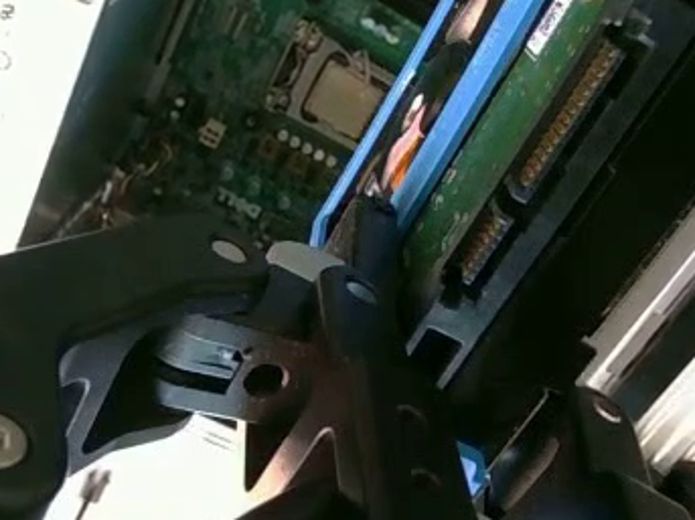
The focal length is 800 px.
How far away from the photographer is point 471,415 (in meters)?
0.128

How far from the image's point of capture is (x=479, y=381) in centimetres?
12.7

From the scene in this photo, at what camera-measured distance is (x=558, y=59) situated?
4.71 inches

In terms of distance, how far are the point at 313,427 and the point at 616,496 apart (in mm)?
39

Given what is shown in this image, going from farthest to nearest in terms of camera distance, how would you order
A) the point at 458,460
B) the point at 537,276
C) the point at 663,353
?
the point at 663,353
the point at 537,276
the point at 458,460

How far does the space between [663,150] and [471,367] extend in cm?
4.3

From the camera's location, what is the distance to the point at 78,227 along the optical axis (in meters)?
0.428

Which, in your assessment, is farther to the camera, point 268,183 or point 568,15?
point 268,183

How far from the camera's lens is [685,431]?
0.535 metres

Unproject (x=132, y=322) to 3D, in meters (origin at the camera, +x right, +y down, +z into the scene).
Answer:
(-0.025, 0.007, 0.094)

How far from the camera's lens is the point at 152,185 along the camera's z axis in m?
0.461

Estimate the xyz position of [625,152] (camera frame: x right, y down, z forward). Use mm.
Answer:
(39, -15, 112)

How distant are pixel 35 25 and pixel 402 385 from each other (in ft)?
0.808

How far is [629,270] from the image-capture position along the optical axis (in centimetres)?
11.9

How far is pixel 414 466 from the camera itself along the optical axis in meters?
0.083

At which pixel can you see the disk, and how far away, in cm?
[511, 138], 12.4 cm

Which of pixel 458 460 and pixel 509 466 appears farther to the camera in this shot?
pixel 509 466

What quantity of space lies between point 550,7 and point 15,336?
0.317 feet
